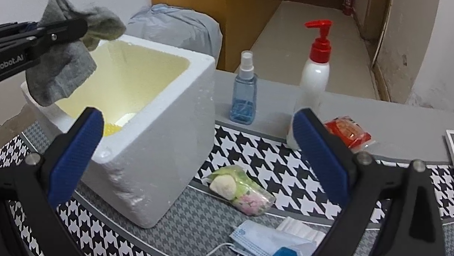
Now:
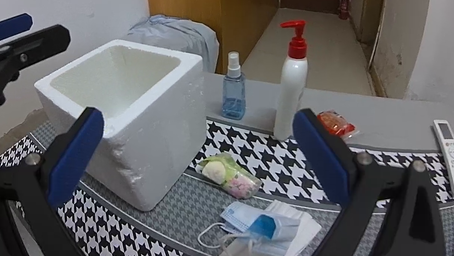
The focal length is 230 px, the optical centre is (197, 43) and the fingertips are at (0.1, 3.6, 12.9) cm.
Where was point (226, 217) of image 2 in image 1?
[236, 238]
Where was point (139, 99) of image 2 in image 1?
[146, 108]
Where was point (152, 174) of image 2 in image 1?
[154, 193]
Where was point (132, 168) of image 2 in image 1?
[132, 191]
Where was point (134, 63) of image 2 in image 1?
[135, 60]
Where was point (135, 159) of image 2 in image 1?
[137, 181]
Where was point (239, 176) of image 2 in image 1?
[251, 193]
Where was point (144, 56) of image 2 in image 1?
[148, 54]
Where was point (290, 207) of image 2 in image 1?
[303, 224]
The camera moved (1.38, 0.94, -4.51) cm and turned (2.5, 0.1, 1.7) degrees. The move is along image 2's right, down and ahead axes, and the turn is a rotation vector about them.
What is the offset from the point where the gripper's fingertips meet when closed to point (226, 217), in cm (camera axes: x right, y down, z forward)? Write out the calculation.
Match in image 1: (236, 238)
Lens distortion: too large to triangulate
Estimated depth ~ 21.6 cm
Right of the camera ~ 3.5 cm
Down from the camera ~ 20.9 cm
Offset = (right, down, depth) - fingertips = (3.5, 20.9, 21.6) - (0.1, 3.6, 12.9) = (3.4, 17.3, 8.7) cm
If I closed now, would that point be between the fingertips? no
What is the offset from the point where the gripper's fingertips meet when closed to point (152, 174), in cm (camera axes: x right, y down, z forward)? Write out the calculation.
Match in image 1: (154, 193)
Lens distortion: too large to triangulate
Estimated depth ~ 23.5 cm
Right of the camera ~ -5.3 cm
Down from the camera ~ 15.3 cm
Offset = (right, down, depth) - fingertips = (-5.3, 15.3, 23.5) - (0.1, 3.6, 12.9) = (-5.4, 11.7, 10.6) cm
If I closed now, would that point be between the fingertips? no
